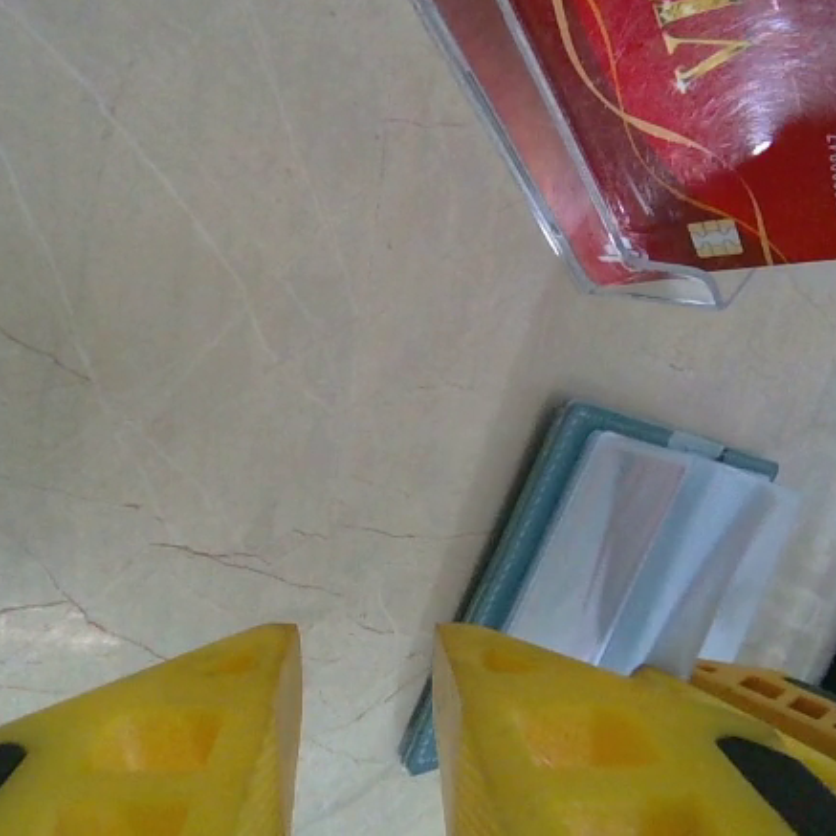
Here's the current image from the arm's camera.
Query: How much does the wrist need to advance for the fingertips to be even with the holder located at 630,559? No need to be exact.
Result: Approximately 107 mm.
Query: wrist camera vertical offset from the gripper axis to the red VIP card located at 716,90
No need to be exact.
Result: Around 62 mm up, I think.
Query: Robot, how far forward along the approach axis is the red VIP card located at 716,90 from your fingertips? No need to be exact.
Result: The red VIP card located at 716,90 is 56 mm ahead.
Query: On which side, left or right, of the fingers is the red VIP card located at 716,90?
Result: Right!
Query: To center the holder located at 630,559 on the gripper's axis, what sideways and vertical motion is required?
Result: The sideways and vertical offset from the gripper's axis to the holder located at 630,559 is 79 mm right and 72 mm down.
